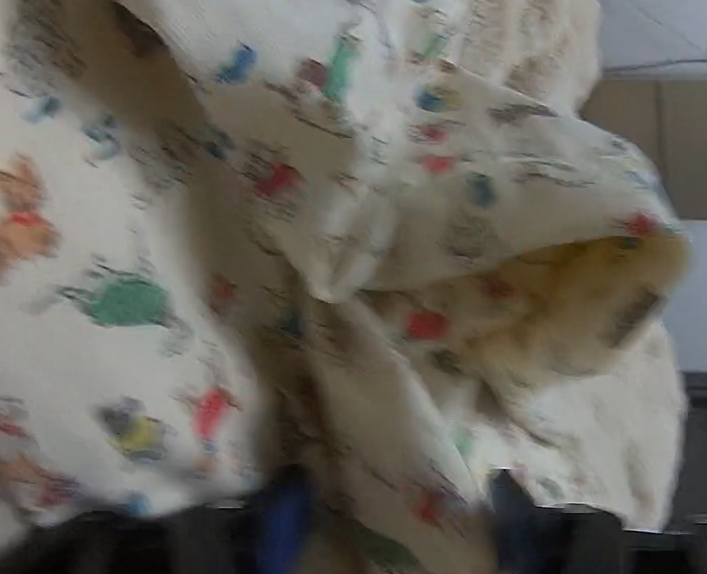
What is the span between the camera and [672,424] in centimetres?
65.7

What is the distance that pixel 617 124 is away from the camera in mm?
1359

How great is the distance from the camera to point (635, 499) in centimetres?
51.5

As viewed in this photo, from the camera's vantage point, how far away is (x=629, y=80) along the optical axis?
4.280 ft

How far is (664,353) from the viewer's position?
679 millimetres

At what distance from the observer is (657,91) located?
1.284 m
